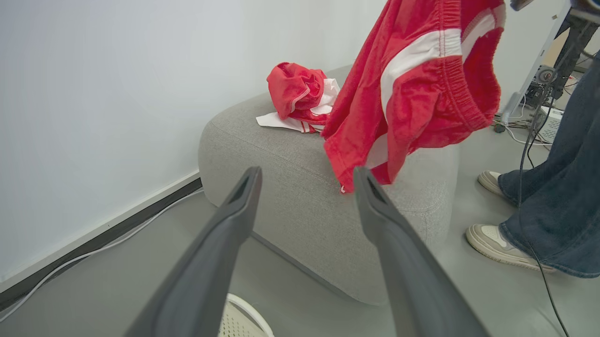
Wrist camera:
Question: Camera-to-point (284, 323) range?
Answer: 44 centimetres

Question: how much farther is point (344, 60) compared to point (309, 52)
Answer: 19 centimetres

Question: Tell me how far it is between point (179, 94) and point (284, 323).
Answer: 57 centimetres

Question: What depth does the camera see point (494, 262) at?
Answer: 60 centimetres

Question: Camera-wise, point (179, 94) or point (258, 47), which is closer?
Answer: Point (179, 94)

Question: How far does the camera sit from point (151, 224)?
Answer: 60 centimetres

